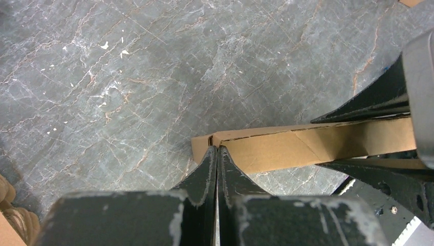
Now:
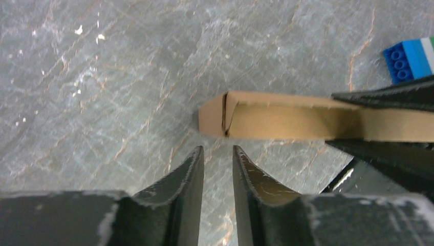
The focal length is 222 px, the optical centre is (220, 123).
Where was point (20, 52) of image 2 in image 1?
[52, 65]
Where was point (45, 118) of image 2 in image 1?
[74, 127]
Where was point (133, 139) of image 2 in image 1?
[154, 148]
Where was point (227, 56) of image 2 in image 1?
[241, 72]
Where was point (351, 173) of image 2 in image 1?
[353, 183]
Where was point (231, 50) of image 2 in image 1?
[244, 66]
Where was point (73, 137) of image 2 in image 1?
[99, 145]
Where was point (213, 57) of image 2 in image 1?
[228, 72]
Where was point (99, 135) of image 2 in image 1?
[122, 144]
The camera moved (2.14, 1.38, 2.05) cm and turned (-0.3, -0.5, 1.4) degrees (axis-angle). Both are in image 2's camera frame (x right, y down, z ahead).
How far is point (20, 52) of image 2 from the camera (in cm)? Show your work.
Match in image 1: (52, 65)
Lens distortion: small
Corrected for the turn = (52, 65) rotated by (0.3, 0.5, -1.4) degrees = (53, 68)
Shift in x = 53 − 20 = 33 px
Pixels from centre = 53 − 220 = -167 px
Depth = (focal length × move right − pixels from centre × move ahead) ÷ shift = (222 × 2.14 − (-167) × 2.05) ÷ 33 = (475.08 − (-342.35)) ÷ 33 = 817.43 ÷ 33 = 24.8 cm
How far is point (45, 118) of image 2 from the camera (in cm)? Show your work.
Match in image 1: (74, 127)
Lens distortion: small
Corrected for the turn = (74, 127) rotated by (0.3, 0.5, -1.4) degrees = (77, 129)
Shift in x = 77 − 45 = 32 px
Pixels from centre = 77 − 220 = -143 px
Depth = (focal length × move right − pixels from centre × move ahead) ÷ shift = (222 × 2.14 − (-143) × 2.05) ÷ 32 = (475.08 − (-293.15)) ÷ 32 = 768.23 ÷ 32 = 24.0 cm
